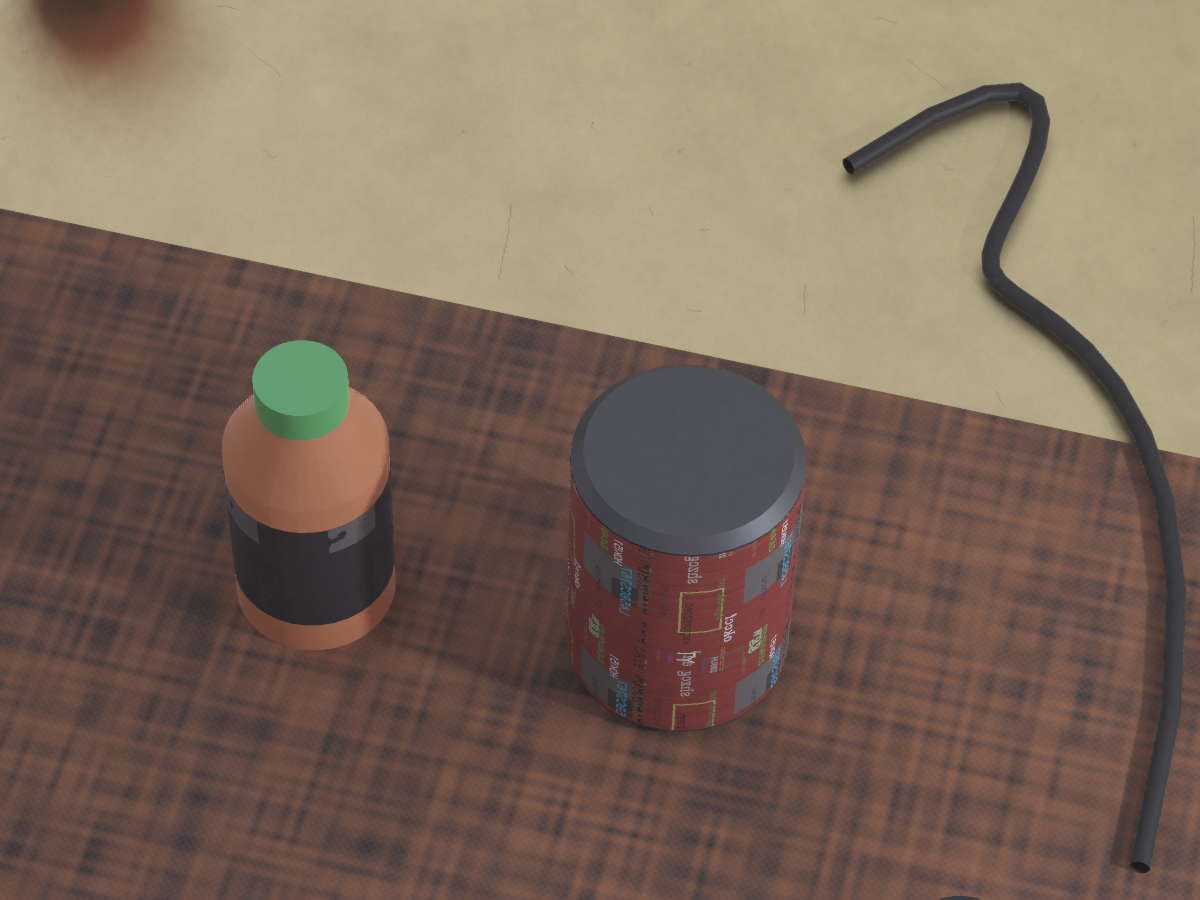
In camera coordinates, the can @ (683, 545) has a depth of 3.8 feet.
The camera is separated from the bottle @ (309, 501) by 3.9 feet.
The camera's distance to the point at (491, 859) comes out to 3.9 feet.
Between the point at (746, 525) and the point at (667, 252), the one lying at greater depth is the point at (667, 252).
